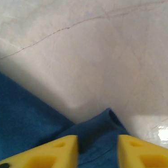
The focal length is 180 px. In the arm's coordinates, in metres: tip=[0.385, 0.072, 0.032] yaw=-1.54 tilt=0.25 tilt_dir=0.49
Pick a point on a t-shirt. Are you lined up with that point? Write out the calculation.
T-shirt: pixel (7, 118)
Going straight down, the gripper lands at: (100, 128)
Offset right in the image ≈ -0.058 m
Offset up in the image ≈ 0.006 m
Image right, in the arm's axes = (cos(yaw), sin(yaw)) = (cos(-1.54), sin(-1.54)) = (0.031, -1.000)
Image up, in the arm's axes = (-sin(yaw), cos(yaw)) = (1.000, 0.031)
Move = offset right × image right + offset up × image up = -0.058 × (0.031, -1.000) + 0.006 × (1.000, 0.031) = (0.004, 0.058) m
Target = tip + move = (0.385, 0.072) + (0.004, 0.058) = (0.389, 0.130) m
Length of the move = √(0.004² + 0.058²) = 0.058 m
Lined up (within 0.02 m)? 0.058 ≥ 0.02, so no
